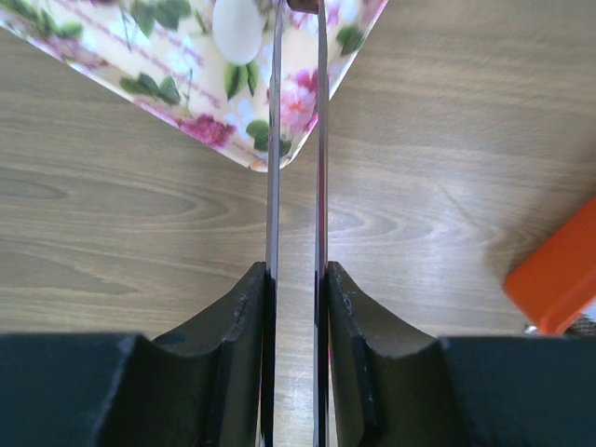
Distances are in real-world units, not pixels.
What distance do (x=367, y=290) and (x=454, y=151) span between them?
0.382ft

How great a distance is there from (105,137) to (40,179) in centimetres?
6.1

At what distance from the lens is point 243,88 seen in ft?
0.750

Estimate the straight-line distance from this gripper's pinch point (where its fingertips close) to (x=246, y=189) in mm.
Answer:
119

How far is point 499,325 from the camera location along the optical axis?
0.281 metres

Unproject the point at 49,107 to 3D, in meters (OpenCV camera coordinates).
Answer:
(-0.169, -0.080, 0.242)

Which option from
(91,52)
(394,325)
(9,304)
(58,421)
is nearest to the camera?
(58,421)

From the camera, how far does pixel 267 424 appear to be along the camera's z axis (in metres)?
0.115

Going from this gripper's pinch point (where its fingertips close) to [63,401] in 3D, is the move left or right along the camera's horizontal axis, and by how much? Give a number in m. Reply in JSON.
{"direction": "left", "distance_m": 0.018}

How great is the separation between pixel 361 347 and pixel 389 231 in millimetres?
202

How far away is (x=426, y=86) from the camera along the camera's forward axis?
0.227 metres

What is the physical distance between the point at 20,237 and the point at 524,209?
37.0cm

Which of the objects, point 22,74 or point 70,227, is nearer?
point 22,74

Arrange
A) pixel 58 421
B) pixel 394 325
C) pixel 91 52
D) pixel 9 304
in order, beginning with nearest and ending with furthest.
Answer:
pixel 58 421 < pixel 394 325 < pixel 91 52 < pixel 9 304

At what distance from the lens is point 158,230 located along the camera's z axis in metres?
0.268

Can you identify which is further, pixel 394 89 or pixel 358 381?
pixel 394 89

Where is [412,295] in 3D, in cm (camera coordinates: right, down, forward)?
(8.4, 5.2, 27.6)

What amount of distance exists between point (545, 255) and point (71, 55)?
13.10 inches

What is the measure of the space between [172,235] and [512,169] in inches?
9.52

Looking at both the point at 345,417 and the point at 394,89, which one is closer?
the point at 345,417

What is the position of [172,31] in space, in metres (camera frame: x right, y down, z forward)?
(-0.078, -0.118, 0.218)

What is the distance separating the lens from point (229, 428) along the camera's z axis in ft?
0.233

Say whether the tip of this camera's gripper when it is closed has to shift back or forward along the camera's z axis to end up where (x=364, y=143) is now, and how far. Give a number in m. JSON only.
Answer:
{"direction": "forward", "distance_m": 0.091}

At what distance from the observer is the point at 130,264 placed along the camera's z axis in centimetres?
27.8

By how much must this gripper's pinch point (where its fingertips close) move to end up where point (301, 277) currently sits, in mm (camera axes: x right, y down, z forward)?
(2, 20, 126)

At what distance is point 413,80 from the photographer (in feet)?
0.741

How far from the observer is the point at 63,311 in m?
0.296
